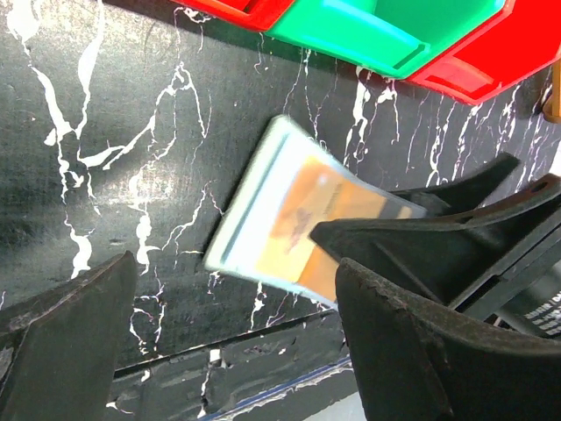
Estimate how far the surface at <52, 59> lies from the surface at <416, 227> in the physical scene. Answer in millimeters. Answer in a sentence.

The real-world distance between the surface at <416, 227> and the surface at <52, 59> is approximately 188 mm.

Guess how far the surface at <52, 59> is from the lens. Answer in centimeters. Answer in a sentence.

The distance between the lens and the surface at <52, 59> is 14.8 cm.

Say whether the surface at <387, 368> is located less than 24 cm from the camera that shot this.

yep

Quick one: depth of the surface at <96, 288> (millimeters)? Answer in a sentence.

From the lens, the surface at <96, 288> is about 102 mm away.

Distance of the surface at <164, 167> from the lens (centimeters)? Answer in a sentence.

Measured from the camera, the surface at <164, 167> is 19.8 cm away.

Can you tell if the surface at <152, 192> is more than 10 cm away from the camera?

yep

